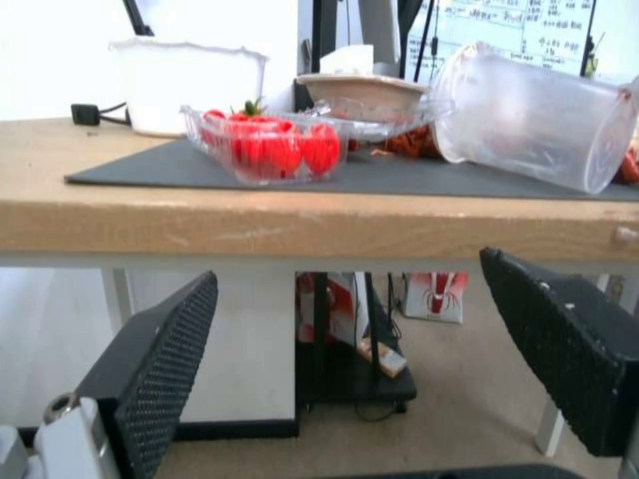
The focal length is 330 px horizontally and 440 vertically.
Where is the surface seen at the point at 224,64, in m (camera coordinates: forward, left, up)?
(0.411, 0.126, 0.175)

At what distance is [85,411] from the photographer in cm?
6.3

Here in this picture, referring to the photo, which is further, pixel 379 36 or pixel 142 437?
pixel 379 36

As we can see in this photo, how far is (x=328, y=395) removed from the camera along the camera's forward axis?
1.065m

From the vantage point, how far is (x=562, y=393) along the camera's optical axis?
81mm

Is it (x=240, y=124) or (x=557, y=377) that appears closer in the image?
(x=557, y=377)

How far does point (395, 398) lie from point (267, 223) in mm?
1029

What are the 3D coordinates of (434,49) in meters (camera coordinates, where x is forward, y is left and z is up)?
(2.448, -0.849, 1.120)

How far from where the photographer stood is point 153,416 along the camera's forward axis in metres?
0.076

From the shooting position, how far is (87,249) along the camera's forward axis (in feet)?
0.553

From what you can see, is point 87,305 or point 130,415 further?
point 87,305

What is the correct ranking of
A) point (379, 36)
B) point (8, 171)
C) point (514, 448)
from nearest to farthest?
point (8, 171), point (514, 448), point (379, 36)

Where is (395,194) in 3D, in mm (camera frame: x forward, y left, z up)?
(205, -46, 24)

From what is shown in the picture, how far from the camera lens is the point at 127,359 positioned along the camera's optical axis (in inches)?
2.95

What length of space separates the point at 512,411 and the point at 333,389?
2.120 feet

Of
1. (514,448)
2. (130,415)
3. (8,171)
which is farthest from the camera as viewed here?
(514,448)

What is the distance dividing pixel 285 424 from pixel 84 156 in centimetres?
86.7

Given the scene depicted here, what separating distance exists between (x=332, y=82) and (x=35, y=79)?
2.425 ft

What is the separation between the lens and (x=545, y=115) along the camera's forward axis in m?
0.233

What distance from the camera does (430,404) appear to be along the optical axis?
1158 millimetres

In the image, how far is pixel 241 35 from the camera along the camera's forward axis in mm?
694

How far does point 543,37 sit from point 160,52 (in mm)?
3088

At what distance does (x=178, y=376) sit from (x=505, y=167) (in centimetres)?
27.7
